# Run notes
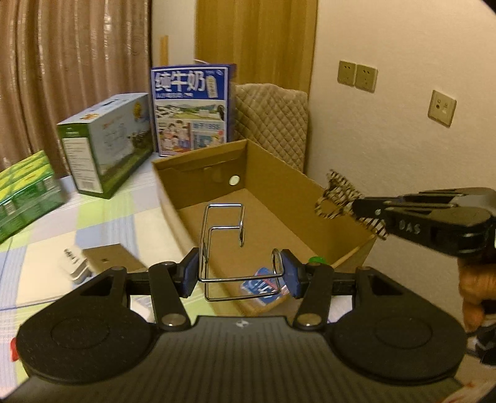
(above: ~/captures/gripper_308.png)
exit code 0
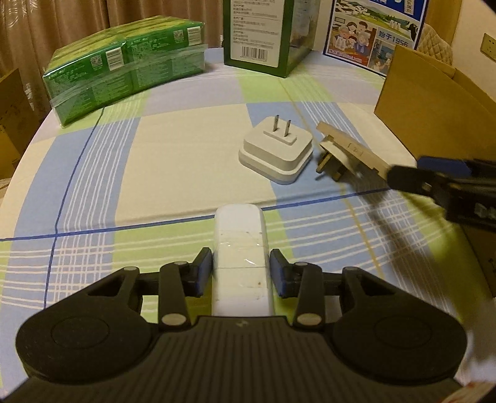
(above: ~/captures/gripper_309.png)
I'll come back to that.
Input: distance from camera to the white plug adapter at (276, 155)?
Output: roughly 0.203 metres
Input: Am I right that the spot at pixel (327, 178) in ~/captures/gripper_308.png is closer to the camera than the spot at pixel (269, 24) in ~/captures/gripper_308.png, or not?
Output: no
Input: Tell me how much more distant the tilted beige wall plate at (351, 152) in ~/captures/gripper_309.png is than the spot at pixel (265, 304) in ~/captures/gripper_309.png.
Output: roughly 0.057 metres
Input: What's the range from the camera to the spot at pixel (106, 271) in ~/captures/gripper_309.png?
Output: roughly 0.157 metres
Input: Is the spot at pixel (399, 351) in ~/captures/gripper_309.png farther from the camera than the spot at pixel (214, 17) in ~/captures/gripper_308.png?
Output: no
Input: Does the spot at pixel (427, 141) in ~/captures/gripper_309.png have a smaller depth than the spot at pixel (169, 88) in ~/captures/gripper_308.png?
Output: yes
